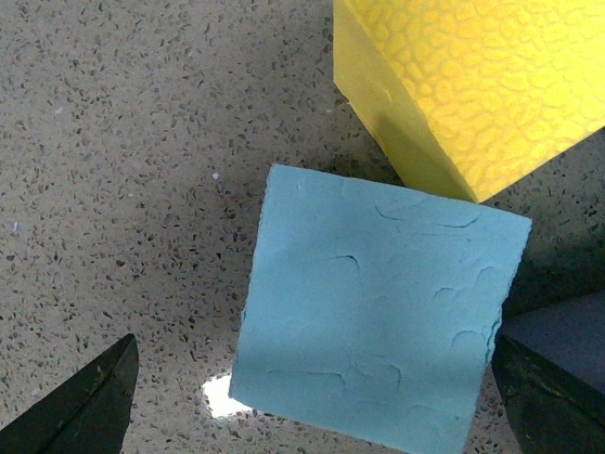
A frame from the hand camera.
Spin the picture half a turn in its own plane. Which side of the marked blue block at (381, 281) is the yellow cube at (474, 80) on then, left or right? Left.
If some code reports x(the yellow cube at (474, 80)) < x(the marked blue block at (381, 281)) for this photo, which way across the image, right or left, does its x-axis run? Left.
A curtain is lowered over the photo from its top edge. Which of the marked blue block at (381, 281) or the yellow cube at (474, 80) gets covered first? The yellow cube.
